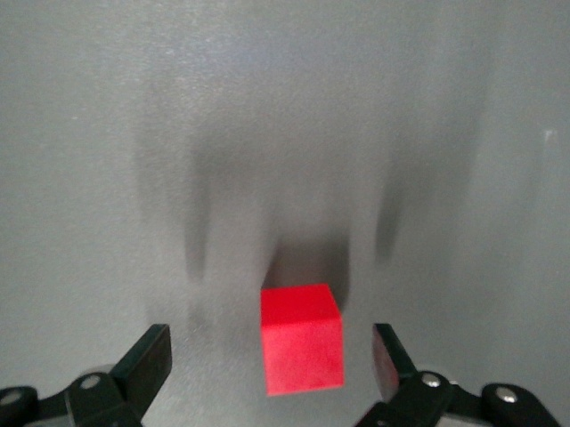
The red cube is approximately 34 mm in width.
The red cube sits 147 mm from the camera.
